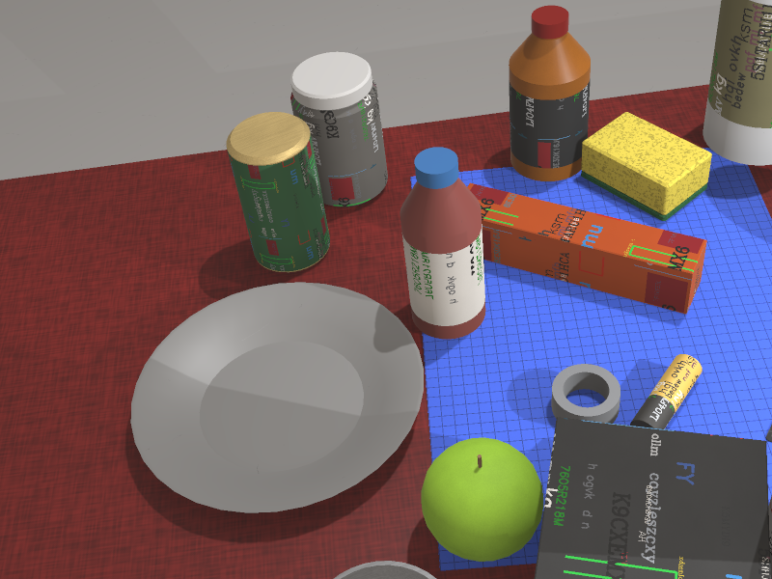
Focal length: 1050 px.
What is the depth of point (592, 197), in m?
0.91
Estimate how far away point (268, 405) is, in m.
0.77
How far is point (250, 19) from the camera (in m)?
2.96
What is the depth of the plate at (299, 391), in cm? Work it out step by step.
True size ≈ 21.2 cm
Endpoints: (133, 433), (421, 361)
Size in pixels = √((421 - 133)² + (433 - 361)²) = 297 px
Distance = focal length × true size / size in pixels = 1050 × 21.2 / 297 = 74.9 cm
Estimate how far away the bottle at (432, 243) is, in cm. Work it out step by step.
True size ≈ 5.6 cm
Endpoints: (404, 245), (482, 240)
Size in pixels = √((482 - 404)² + (245 - 240)²) = 78 px
Distance = focal length × true size / size in pixels = 1050 × 5.6 / 78 = 75.4 cm
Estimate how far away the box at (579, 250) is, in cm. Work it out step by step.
True size ≈ 5.8 cm
Endpoints: (571, 283), (589, 212)
Size in pixels = √((589 - 571)² + (283 - 212)²) = 73 px
Distance = focal length × true size / size in pixels = 1050 × 5.8 / 73 = 83.4 cm
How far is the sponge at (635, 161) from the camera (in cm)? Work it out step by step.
True size ≈ 10.5 cm
Endpoints: (589, 138), (700, 193)
Size in pixels = √((700 - 589)² + (193 - 138)²) = 124 px
Distance = focal length × true size / size in pixels = 1050 × 10.5 / 124 = 88.9 cm
